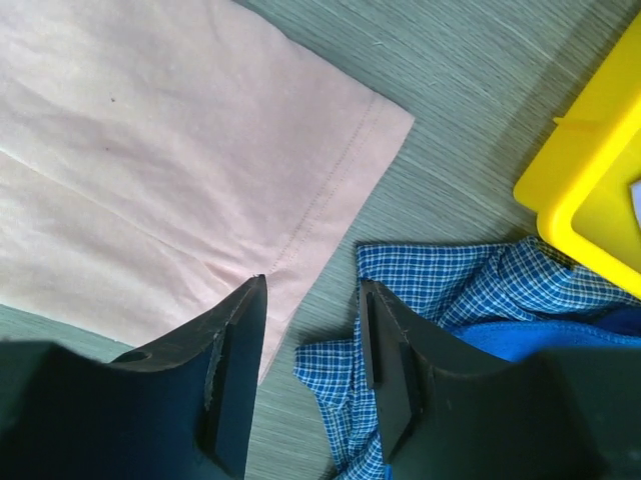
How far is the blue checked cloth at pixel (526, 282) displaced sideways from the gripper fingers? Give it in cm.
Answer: Right 12.1 cm
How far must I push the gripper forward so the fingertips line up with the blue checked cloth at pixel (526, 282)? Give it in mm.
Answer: About 45 mm
